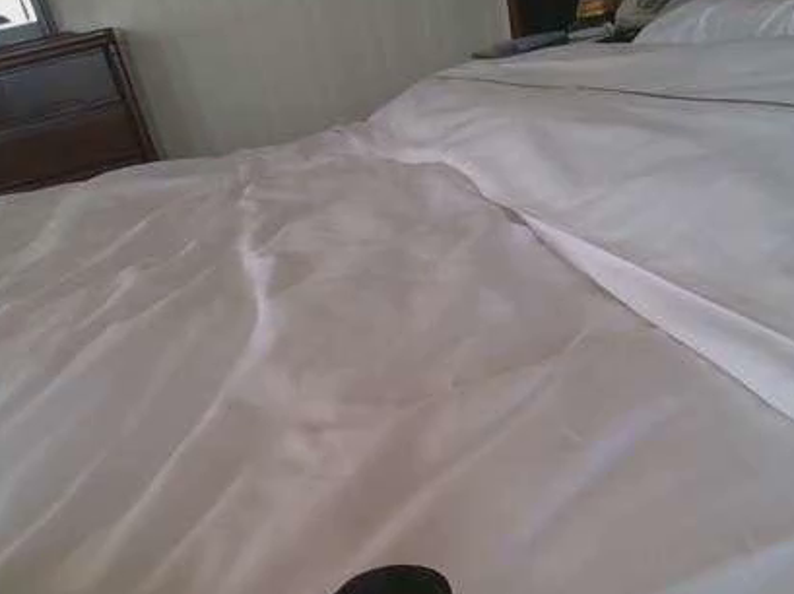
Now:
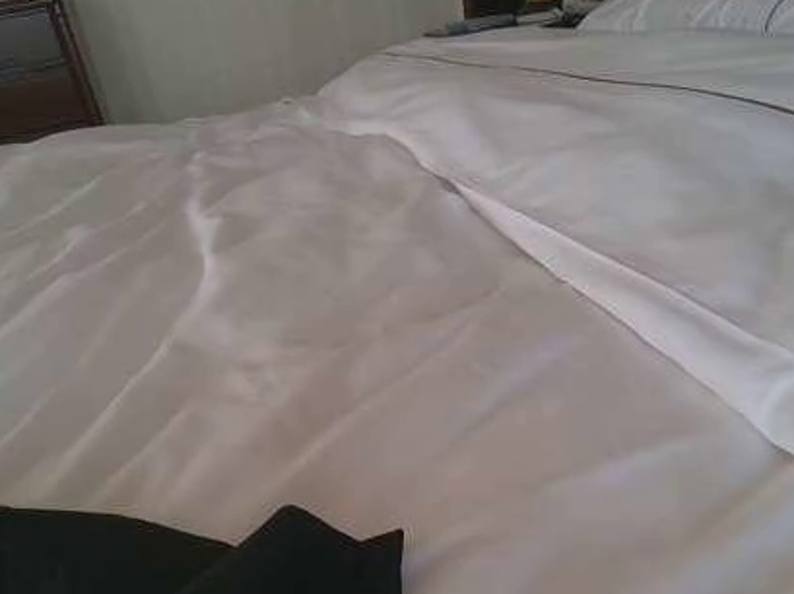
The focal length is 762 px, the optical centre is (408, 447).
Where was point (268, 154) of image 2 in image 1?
[321, 186]
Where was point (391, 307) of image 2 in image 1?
[462, 358]
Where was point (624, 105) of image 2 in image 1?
[707, 125]
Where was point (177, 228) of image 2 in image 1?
[229, 269]
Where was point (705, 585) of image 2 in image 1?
out of view
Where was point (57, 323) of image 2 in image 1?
[106, 378]
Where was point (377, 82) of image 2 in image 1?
[431, 108]
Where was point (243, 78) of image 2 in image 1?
[292, 107]
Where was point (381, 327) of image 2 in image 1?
[453, 381]
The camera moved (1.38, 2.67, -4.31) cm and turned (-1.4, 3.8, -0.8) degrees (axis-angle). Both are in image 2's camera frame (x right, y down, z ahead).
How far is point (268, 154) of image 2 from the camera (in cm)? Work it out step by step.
In image 1: (321, 186)
Lens distortion: small
Without the rotation = (321, 186) rotated by (1.4, -3.8, 0.8) degrees = (272, 161)
Shift in y = 161 − 154 = 7 px, too small to triangulate
Depth by eye ≈ 98.0 cm
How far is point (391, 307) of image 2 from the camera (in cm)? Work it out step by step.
In image 1: (462, 358)
Lens distortion: small
Without the rotation = (462, 358) rotated by (1.4, -3.8, 0.8) degrees = (413, 340)
Shift in y = 340 − 307 = 33 px
Pixels from centre = 340 − 447 = -107 px
Depth = (focal length × move down − pixels from centre × move ahead) / shift = (762 × 2.67 − (-107) × (-4.31)) / 33 = (2034.54 − 461.17) / 33 = 1573.37 / 33 = 47.7 cm
